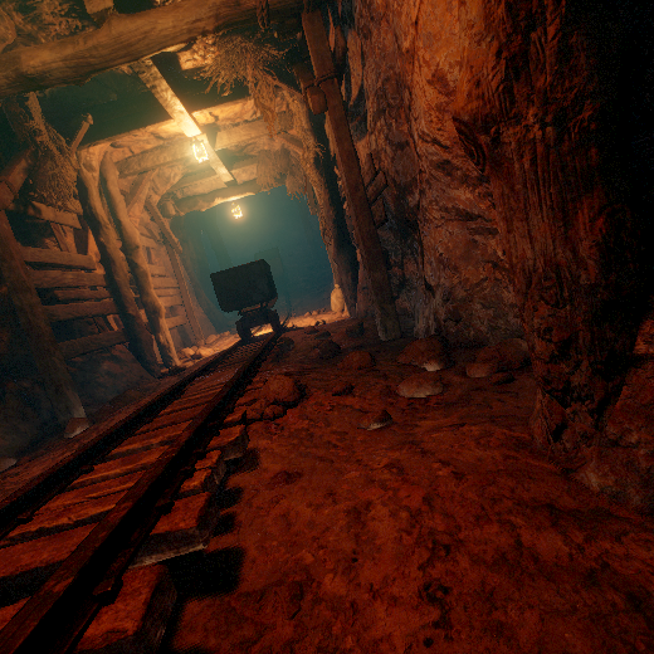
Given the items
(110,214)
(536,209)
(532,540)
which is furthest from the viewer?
(110,214)

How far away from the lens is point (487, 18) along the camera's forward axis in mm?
1164

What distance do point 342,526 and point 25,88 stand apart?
18.0ft

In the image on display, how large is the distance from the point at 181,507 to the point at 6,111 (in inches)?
255

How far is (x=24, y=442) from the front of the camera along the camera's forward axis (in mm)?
4455

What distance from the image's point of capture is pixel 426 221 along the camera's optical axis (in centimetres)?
401

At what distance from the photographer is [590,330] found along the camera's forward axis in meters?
1.19

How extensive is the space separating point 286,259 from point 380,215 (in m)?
15.8

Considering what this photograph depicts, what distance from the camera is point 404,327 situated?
5628mm

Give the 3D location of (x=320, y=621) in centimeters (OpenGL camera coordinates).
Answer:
(-2, -81, -105)

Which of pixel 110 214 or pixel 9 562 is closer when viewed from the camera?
pixel 9 562

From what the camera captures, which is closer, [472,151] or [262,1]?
[472,151]

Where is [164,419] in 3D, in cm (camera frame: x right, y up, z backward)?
(-119, -68, -288)

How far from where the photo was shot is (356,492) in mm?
1543

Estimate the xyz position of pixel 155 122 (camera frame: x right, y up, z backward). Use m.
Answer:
(-2.85, 3.36, -6.82)

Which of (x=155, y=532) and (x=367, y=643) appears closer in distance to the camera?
(x=367, y=643)

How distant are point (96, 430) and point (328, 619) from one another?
3245 millimetres

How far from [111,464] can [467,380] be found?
2178 millimetres

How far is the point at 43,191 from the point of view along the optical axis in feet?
19.9

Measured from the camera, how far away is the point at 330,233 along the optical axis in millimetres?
7548

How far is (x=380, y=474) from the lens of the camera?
5.26ft

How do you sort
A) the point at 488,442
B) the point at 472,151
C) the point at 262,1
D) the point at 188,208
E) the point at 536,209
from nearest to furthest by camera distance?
the point at 536,209 < the point at 472,151 < the point at 488,442 < the point at 262,1 < the point at 188,208

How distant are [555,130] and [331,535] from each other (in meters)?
1.40
